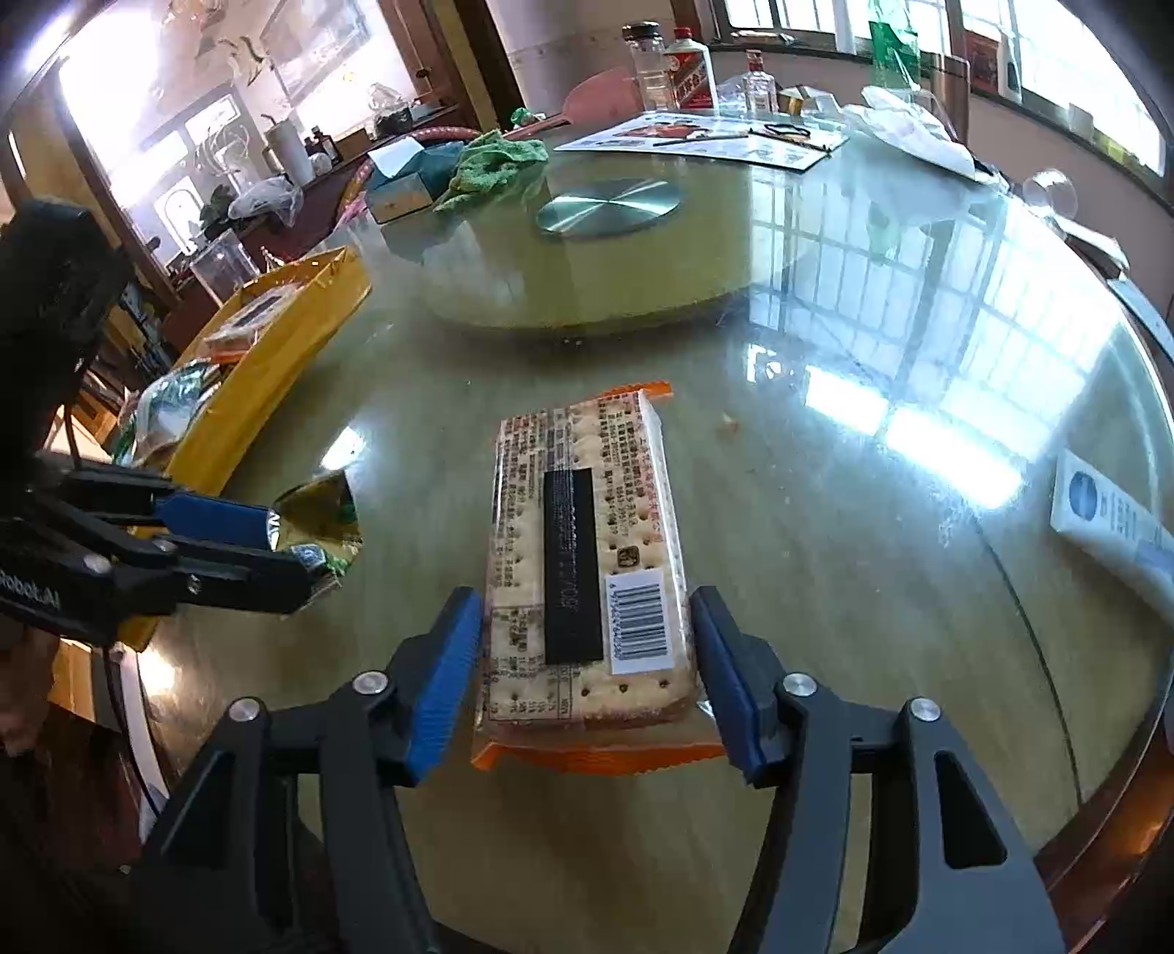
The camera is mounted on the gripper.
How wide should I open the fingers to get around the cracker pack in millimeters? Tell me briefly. 52 mm or so.
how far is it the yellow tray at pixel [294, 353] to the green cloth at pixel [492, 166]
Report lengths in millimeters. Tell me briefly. 324 mm or so.
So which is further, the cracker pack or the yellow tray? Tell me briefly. The yellow tray is the farther one.
